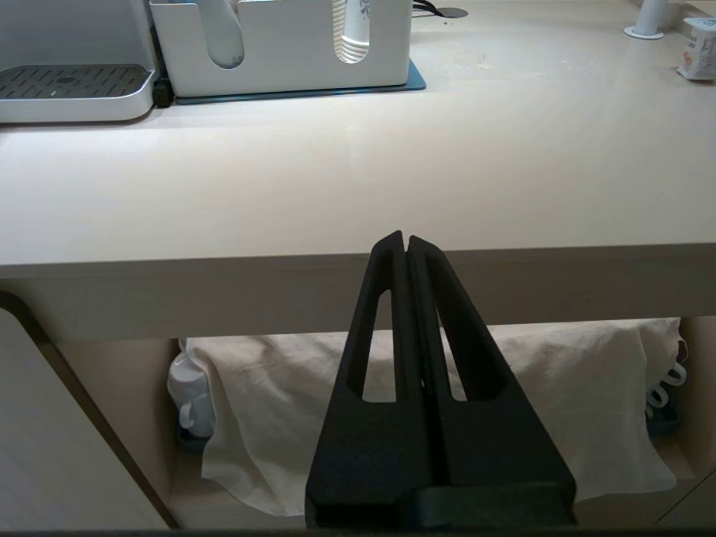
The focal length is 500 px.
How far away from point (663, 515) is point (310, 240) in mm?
857

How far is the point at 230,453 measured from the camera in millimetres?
733

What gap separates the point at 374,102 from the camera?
580 millimetres

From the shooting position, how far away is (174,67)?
554 mm

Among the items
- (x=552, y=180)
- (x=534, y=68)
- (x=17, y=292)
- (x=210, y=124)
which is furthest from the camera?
(x=534, y=68)

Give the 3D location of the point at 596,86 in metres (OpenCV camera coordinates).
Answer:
(0.296, -0.226, 0.615)

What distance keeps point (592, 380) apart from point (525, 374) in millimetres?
96

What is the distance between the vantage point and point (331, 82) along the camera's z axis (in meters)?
0.587

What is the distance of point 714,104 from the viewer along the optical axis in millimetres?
580

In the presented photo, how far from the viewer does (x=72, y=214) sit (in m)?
0.419

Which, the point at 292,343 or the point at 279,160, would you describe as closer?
the point at 279,160

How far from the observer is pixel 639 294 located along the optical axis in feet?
1.424

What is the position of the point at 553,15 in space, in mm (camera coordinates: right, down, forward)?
(321, -417, 818)

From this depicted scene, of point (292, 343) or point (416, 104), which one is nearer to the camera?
point (416, 104)

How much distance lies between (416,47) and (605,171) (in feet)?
1.194

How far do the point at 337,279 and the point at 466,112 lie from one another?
28.2cm

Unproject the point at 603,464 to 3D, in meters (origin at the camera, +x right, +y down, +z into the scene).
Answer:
(0.366, 0.293, 0.736)

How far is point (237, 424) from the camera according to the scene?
0.719 m

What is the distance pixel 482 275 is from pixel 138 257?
26.8 cm

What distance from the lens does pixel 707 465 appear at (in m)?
0.743

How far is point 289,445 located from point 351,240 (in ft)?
1.504

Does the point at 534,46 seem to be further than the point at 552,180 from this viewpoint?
Yes

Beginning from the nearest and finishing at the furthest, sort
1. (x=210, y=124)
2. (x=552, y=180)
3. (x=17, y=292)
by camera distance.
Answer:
(x=17, y=292) < (x=552, y=180) < (x=210, y=124)
